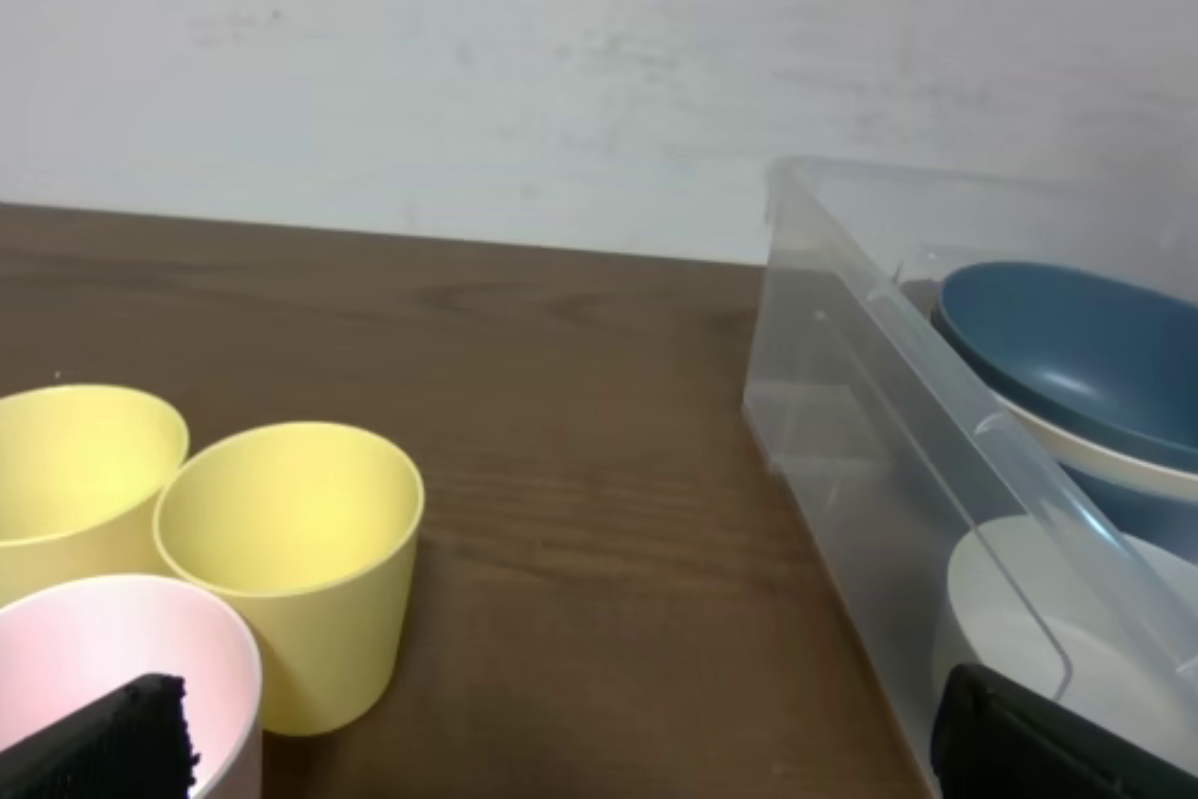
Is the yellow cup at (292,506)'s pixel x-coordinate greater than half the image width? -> no
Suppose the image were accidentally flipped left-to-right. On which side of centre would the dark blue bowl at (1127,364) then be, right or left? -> left
